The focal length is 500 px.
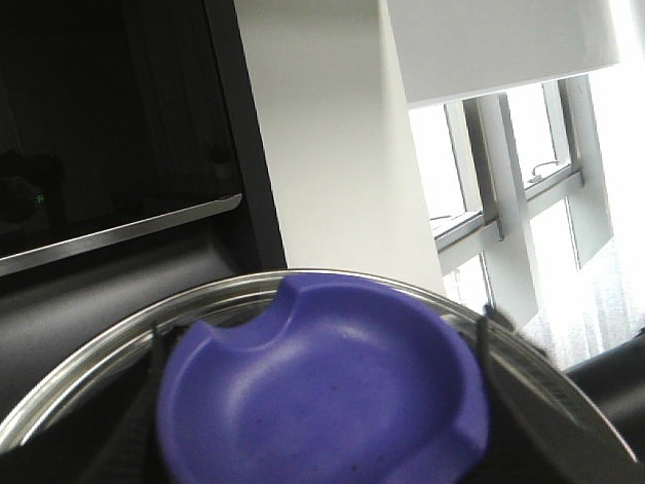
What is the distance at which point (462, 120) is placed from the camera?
1.553 m

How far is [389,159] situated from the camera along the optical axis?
2.396 ft

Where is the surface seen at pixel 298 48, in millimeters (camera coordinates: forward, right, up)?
(594, -29, 231)

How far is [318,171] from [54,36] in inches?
12.81

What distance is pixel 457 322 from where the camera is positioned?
0.571 ft

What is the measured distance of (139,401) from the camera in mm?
80

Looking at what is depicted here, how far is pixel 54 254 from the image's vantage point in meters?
0.353

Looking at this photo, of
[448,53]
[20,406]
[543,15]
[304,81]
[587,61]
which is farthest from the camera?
[587,61]

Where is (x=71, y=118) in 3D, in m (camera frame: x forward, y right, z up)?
(0.413, -0.206, 0.101)

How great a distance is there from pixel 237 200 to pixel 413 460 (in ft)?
1.297

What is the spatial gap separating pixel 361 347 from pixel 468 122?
157.6 centimetres

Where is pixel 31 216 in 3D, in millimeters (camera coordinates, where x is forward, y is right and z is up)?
(393, -226, 20)

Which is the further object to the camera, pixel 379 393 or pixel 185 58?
pixel 185 58

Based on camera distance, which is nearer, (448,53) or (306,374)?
(306,374)

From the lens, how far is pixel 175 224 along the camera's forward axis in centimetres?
41.6

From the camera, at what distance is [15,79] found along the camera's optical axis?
386mm

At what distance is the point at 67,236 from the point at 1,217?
0.197 feet

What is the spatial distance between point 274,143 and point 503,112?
114.7 centimetres

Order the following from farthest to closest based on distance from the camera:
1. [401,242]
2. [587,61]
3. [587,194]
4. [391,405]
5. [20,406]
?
[587,194] > [587,61] > [401,242] > [20,406] > [391,405]

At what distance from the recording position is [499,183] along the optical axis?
1.601m

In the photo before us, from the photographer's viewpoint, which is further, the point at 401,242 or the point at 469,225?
the point at 469,225

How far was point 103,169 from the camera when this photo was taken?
0.432 metres

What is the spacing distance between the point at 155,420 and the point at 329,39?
2.031 feet
